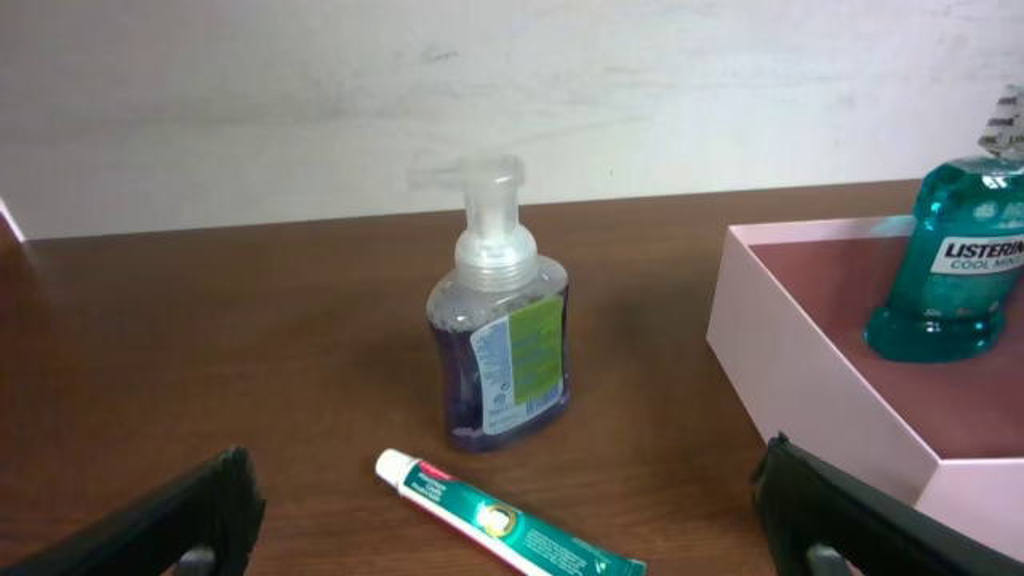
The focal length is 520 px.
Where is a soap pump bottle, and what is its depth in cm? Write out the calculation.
Location: (500, 298)
Endpoints: (428, 310), (567, 294)
Apparent size = √((567 − 428)² + (310 − 294)²) = 140 px
True size ≈ 7.2 cm
Distance = focal length × true size ÷ apparent size = 520 × 7.2 ÷ 140 = 26.7 cm
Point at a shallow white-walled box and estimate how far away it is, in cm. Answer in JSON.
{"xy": [816, 394], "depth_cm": 24.3}
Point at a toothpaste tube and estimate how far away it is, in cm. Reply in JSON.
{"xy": [528, 543], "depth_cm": 24.1}
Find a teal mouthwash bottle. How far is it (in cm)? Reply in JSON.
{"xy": [936, 325], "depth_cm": 32.9}
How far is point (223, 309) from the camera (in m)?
0.454
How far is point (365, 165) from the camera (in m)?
0.583
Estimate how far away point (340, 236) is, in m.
0.571
